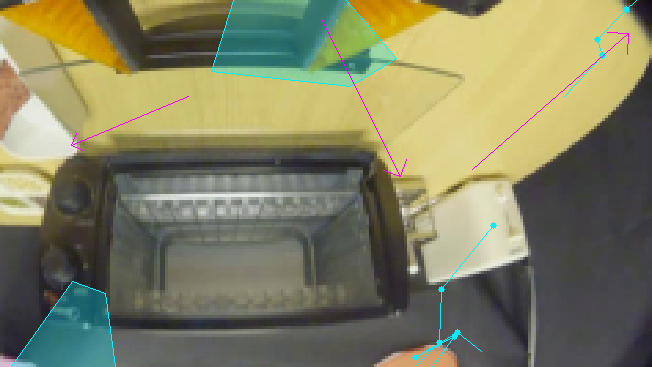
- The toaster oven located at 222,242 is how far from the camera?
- The camera is 44.6 centimeters from the toaster oven located at 222,242.
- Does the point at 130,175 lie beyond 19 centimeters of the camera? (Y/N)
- Y
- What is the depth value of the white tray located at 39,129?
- About 16.9 centimeters from the camera.
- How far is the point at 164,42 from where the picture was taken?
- 12.5 centimeters or so.
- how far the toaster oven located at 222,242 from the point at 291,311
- Around 23.8 centimeters.
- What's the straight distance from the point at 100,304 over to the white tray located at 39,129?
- That's roughly 17.7 centimeters.
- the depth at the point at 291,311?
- Close to 24.7 centimeters.
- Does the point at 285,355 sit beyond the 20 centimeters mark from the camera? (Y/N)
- Y
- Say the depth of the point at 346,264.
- 34.6 centimeters.
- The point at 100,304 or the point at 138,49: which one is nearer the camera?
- the point at 138,49
